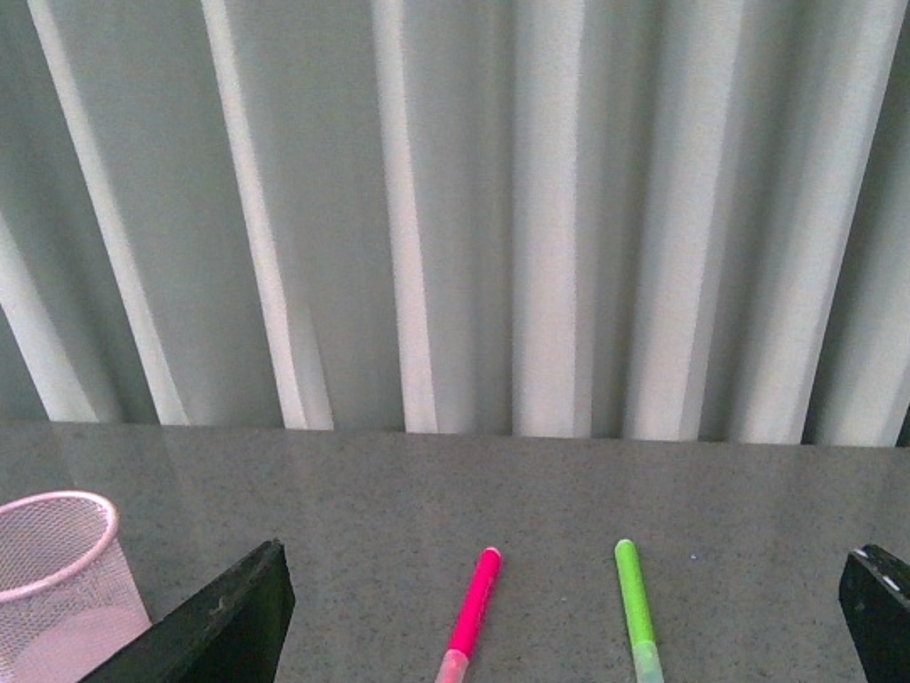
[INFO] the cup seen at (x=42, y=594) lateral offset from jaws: 0.235 m left
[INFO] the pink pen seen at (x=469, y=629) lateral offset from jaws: 0.028 m left
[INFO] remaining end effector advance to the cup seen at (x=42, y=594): 0.163 m
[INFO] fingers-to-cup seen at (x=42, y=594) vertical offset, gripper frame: 0.173 m down
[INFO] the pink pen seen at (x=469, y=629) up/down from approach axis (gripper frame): 0.263 m down
